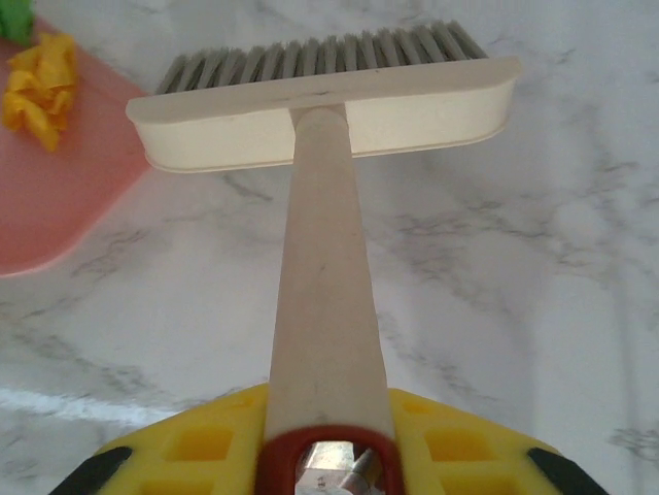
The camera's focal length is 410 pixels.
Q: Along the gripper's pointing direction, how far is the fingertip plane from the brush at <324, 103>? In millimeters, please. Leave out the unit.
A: 89
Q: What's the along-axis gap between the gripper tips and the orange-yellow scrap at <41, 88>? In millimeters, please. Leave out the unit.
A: 139
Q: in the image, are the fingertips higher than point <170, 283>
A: nope
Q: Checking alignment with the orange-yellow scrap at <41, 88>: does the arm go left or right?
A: left
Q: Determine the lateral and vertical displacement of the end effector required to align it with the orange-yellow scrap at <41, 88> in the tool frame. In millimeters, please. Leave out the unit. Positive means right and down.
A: (-142, -62)
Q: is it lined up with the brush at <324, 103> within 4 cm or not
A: nope
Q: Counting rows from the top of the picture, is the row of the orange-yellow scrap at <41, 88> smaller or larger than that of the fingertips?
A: smaller
